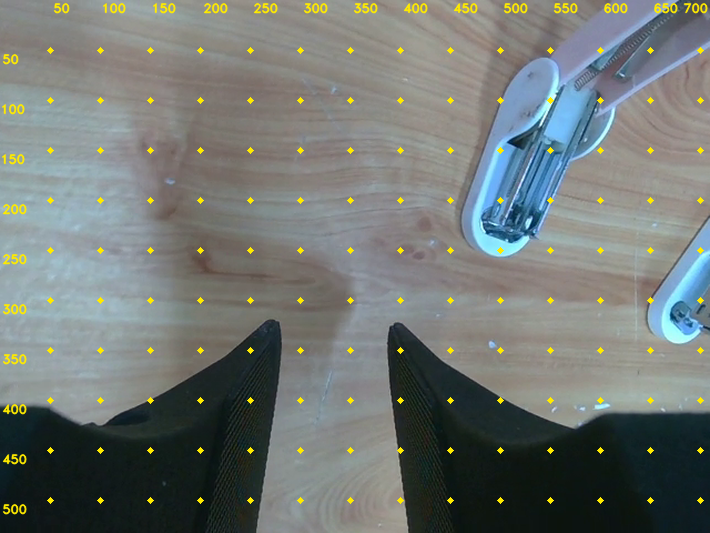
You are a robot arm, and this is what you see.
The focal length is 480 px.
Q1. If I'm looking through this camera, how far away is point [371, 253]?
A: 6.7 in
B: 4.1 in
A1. A

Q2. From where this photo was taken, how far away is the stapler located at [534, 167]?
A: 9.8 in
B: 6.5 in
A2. B

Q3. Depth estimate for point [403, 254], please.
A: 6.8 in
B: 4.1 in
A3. A

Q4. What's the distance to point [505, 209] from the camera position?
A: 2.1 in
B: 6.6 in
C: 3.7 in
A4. B

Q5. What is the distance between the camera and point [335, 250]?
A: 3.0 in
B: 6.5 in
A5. B

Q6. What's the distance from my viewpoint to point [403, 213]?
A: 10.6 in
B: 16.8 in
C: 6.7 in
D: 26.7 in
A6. C

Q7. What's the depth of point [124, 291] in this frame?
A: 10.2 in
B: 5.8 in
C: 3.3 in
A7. B

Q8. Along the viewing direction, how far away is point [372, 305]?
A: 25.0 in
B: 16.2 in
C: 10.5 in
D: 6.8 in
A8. D

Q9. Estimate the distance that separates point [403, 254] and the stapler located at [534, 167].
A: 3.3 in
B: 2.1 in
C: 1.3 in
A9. B

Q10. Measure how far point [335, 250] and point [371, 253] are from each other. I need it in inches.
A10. 0.5 in

